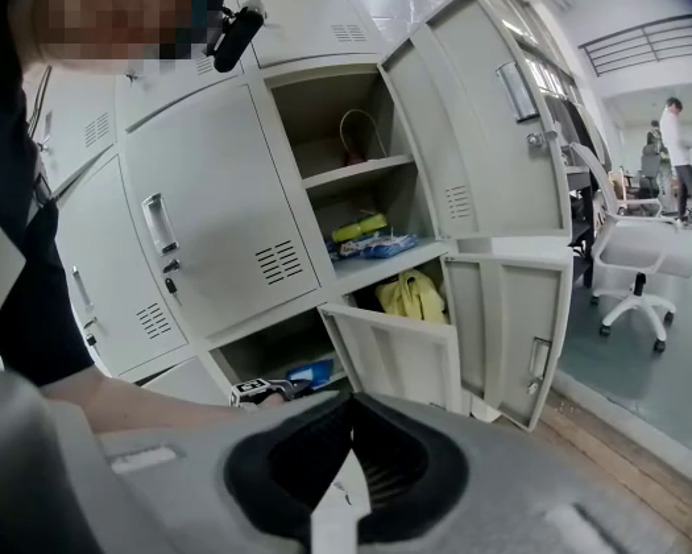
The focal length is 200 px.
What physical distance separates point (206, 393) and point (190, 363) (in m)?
0.08

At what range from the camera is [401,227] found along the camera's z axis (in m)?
0.66

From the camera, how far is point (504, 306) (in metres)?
0.32

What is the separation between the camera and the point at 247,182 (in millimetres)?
310

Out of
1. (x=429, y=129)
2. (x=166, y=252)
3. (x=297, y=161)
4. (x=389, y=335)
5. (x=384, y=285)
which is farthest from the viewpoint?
(x=297, y=161)

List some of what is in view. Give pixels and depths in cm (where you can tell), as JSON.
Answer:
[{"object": "office chair", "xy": [641, 259]}, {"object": "packet", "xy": [311, 373], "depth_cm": 48.4}]

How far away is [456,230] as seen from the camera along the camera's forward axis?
38.1 cm

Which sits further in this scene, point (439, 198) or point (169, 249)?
point (439, 198)

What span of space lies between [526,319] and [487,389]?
0.26 meters

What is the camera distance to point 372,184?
2.311 ft

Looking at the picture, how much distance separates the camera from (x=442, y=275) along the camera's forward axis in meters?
0.53

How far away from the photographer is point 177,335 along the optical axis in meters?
0.32

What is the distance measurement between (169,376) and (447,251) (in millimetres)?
660

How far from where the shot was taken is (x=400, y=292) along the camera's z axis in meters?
0.55

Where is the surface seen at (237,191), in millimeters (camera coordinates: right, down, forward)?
(-184, -148, 308)

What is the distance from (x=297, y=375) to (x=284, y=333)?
0.983 ft

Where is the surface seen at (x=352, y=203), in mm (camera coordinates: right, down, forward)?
(26, -293, 780)

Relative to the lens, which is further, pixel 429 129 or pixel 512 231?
pixel 429 129
